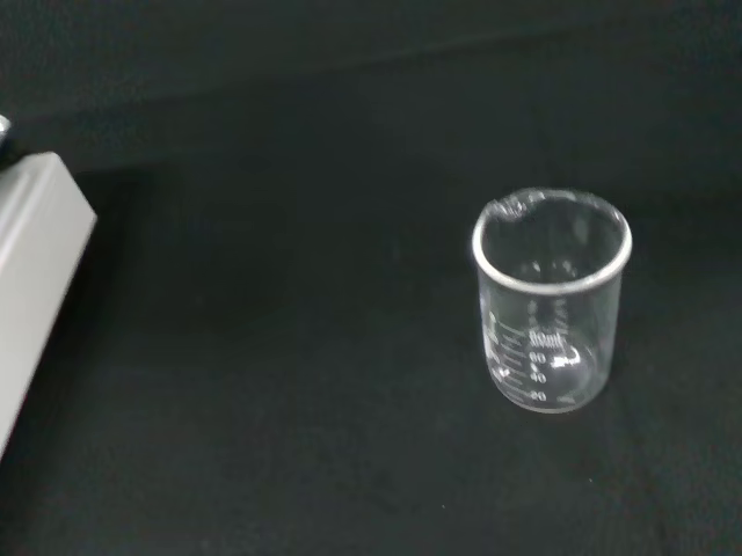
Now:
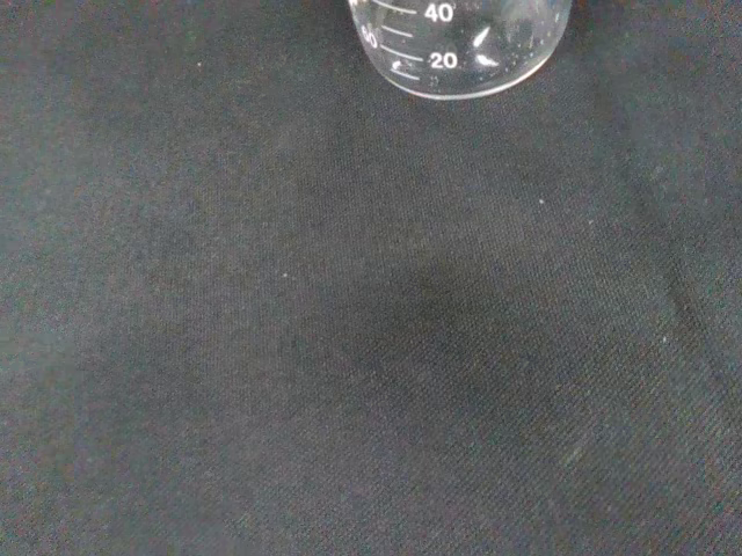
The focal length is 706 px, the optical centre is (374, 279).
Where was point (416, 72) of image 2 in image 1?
[523, 394]
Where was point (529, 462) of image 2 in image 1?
out of view
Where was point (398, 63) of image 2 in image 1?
[513, 387]
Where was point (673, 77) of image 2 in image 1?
[669, 414]
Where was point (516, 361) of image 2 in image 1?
out of view
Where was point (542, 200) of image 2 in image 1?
[591, 479]
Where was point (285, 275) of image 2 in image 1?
[444, 503]
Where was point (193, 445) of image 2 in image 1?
out of view
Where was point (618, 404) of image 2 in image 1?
out of view
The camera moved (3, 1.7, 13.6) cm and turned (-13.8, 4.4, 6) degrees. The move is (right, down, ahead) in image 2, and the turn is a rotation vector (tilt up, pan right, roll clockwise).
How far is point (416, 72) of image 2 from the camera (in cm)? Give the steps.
In image 1: (523, 394)
Lens distortion: small
With the camera's turn undone = (523, 394) rotated by (13.8, -4.4, -6) degrees = (468, 210)
Parallax in y = 210 - 72 = 138 px
Pixels from centre = 210 - 279 = -69 px
Depth = (focal length · move down - pixels from centre · move ahead) / parallax = (706 · 1.7 - (-69) · 13.6) / 138 = (1200.2 - (-938.4)) / 138 = 2138.6 / 138 = 15.5 cm
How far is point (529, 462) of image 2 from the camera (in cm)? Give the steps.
In image 1: out of view, so can't triangulate
Estimated depth ≈ 12.4 cm
